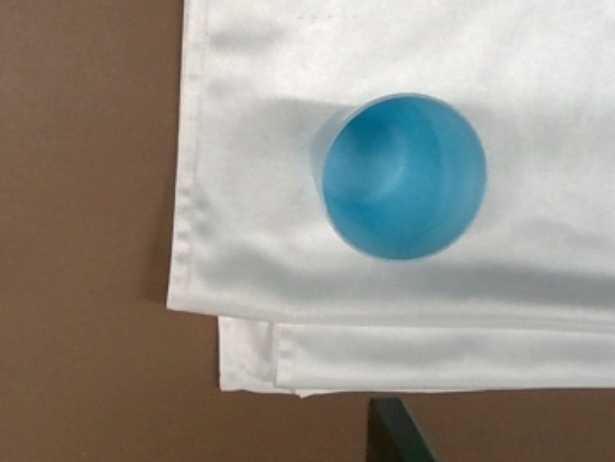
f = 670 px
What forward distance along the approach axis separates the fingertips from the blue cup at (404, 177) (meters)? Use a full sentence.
The approach depth from the fingertips to the blue cup at (404, 177) is about 0.214 meters.
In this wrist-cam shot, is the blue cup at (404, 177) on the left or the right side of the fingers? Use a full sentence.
From the hand's current position, the blue cup at (404, 177) is to the right.
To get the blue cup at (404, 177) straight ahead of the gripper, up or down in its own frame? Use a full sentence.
In the end effector's frame, pointing straight at the blue cup at (404, 177) requires the gripper to move up.
